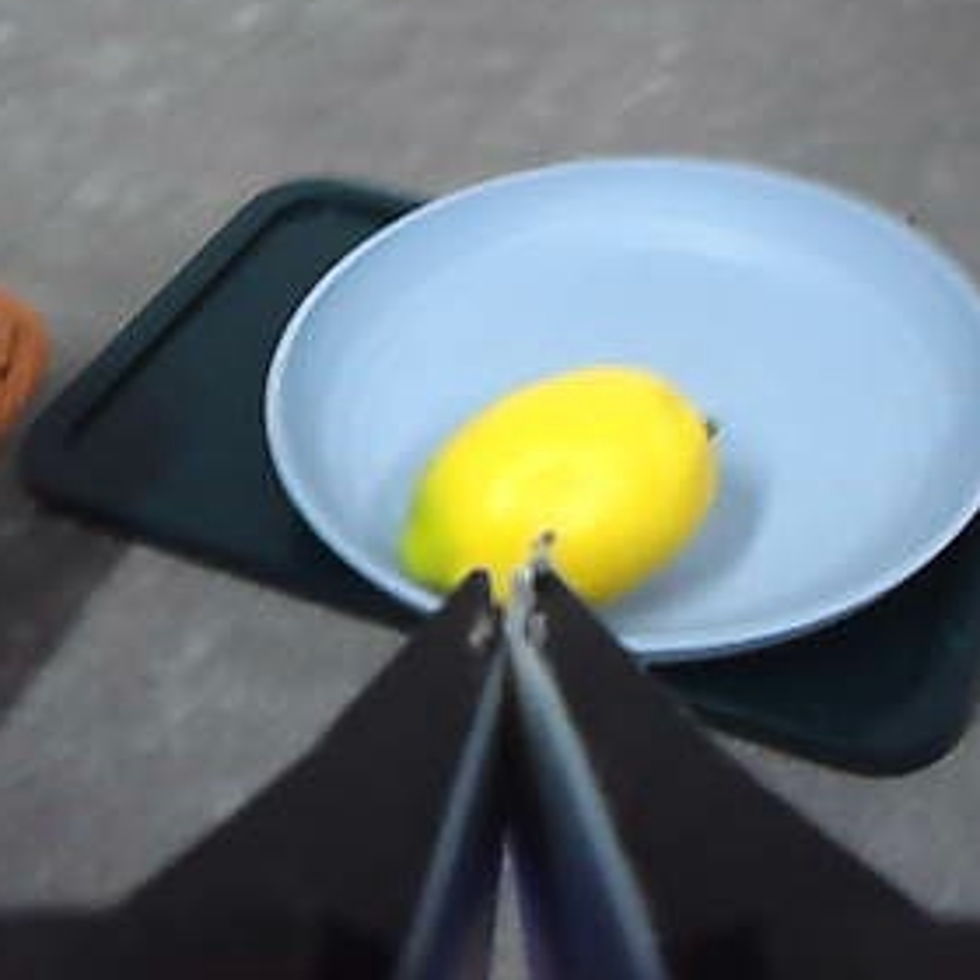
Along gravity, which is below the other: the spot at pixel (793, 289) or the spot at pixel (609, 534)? The spot at pixel (793, 289).
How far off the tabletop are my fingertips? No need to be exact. Approximately 0.21m.
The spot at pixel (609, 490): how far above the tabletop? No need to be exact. Approximately 0.05m.
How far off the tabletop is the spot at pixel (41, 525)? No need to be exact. Approximately 0.00m.
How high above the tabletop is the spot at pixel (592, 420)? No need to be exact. Approximately 0.06m.
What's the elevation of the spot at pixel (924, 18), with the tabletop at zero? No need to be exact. Approximately 0.00m.
